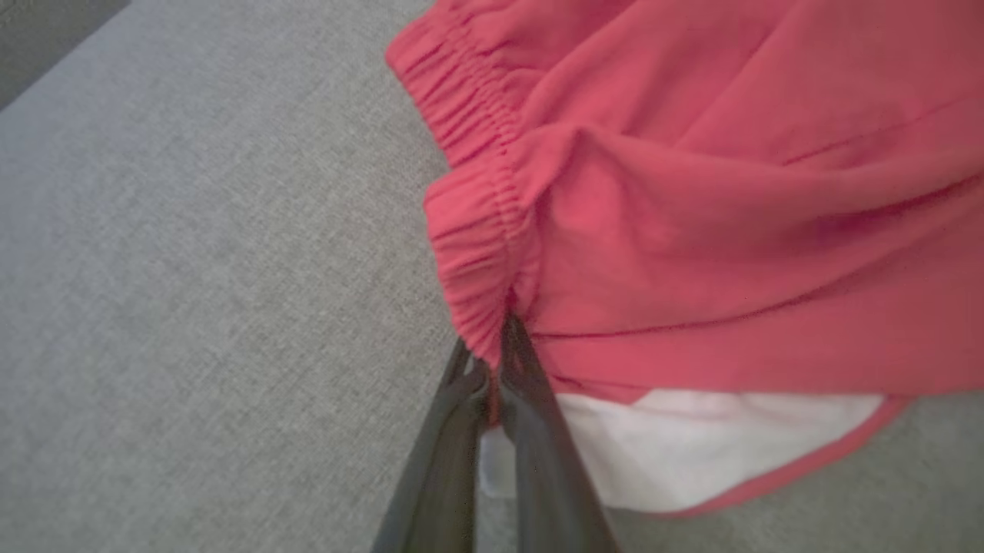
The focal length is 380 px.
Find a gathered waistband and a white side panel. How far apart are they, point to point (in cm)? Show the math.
Gathered waistband: pixel (477, 253), depth ≈ 7.8 cm
White side panel: pixel (692, 438), depth ≈ 8.8 cm
Offset across the image ≈ 6.6 cm
Depth offset = 8.8 - 7.8 = 1.0 cm
Straight-line distance = √(offset across the image² + depth offset²) = √(6.6² + 1.0²) = 6.7 cm
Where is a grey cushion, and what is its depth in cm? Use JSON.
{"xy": [191, 268], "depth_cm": 10.7}
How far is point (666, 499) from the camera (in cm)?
8.7
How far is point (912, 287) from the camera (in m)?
0.089
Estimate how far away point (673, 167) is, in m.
0.075
